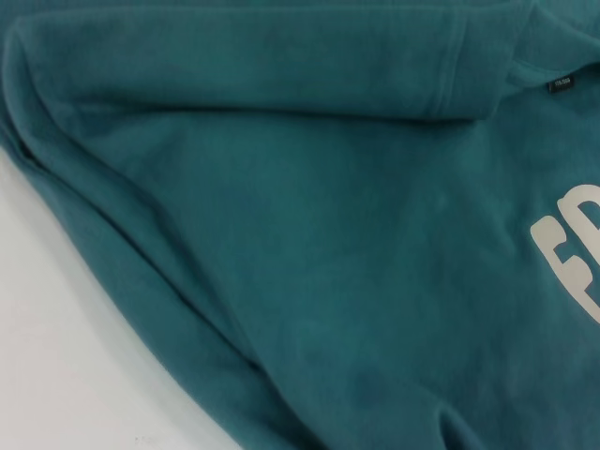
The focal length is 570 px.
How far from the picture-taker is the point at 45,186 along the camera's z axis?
8.62 inches

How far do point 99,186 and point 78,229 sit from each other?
0.065 feet

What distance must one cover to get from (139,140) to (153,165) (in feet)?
0.036

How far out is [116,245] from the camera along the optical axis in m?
0.207

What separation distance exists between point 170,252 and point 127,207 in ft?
0.077

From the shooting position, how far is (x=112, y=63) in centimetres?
20.9

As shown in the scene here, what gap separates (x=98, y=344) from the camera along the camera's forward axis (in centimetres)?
20.4

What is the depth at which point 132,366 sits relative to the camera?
0.204 m

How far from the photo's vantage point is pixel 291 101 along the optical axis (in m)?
0.239

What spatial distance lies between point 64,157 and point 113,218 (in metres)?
0.029

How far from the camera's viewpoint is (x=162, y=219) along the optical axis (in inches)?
8.29

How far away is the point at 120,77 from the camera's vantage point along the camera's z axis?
0.689 feet

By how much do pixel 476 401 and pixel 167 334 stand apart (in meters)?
0.116

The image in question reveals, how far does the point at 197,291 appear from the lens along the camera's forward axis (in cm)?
20.4

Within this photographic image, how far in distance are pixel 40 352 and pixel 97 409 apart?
28 mm

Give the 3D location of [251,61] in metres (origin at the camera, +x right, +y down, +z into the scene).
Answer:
(-0.017, -0.067, 0.230)

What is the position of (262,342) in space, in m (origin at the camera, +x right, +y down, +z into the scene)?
(-0.011, 0.040, 0.199)

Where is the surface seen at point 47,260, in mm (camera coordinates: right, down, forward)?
(-91, 12, 212)
